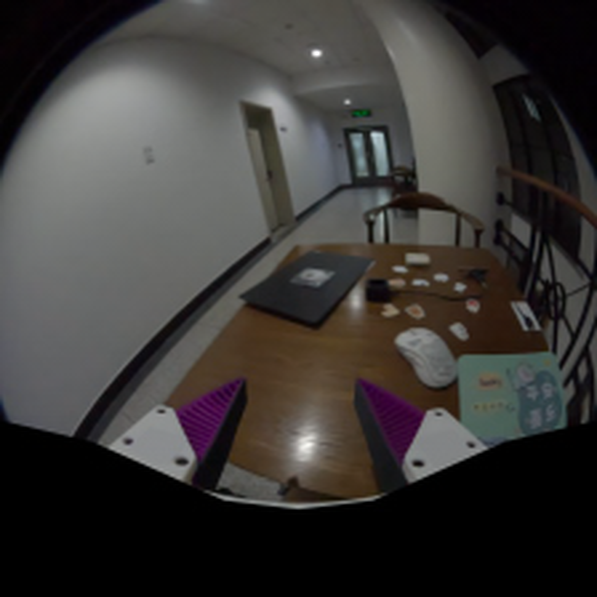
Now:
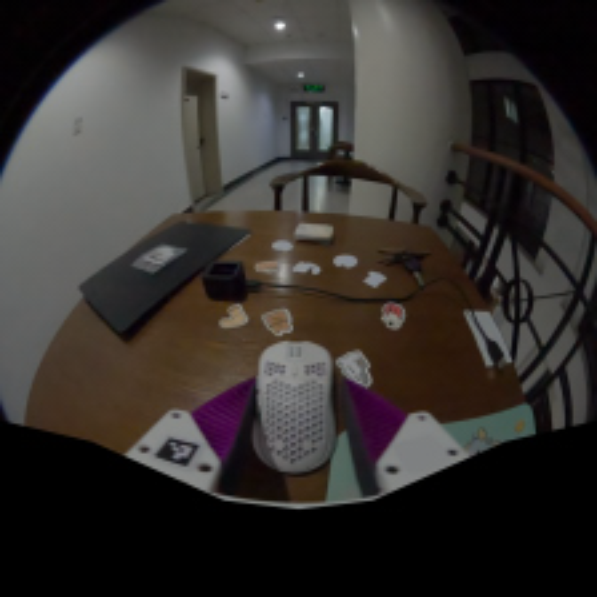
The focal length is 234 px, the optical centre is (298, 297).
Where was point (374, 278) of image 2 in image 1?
[459, 286]
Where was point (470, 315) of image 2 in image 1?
[514, 303]
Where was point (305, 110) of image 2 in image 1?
[357, 136]
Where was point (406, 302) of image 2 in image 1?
[479, 298]
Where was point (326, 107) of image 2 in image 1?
[377, 132]
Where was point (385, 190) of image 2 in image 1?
[450, 218]
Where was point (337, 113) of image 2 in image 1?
[388, 137]
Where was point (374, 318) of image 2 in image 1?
[463, 307]
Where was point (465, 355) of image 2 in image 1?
[512, 325]
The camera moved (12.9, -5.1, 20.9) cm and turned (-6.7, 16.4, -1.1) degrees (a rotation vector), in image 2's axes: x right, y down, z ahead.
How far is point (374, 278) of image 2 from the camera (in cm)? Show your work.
In image 1: (459, 286)
Lens distortion: too large to triangulate
Estimated depth ≈ 34.1 cm
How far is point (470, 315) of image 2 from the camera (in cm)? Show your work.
In image 1: (514, 303)
Lens distortion: too large to triangulate
Estimated depth ≈ 27.6 cm
